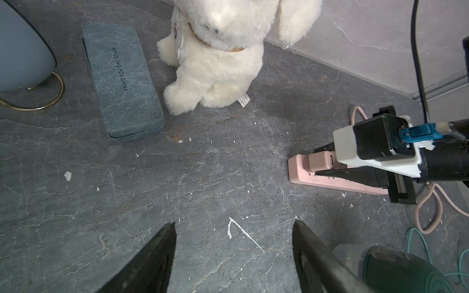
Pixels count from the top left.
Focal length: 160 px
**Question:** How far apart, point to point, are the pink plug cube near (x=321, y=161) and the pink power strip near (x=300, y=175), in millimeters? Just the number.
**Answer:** 40

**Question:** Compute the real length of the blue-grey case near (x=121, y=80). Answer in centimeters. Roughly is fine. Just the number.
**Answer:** 16

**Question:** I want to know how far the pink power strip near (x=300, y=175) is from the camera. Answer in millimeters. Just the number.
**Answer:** 272

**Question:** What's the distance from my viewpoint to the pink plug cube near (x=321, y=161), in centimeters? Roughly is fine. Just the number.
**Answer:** 25

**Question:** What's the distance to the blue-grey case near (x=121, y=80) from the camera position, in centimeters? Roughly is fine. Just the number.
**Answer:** 21

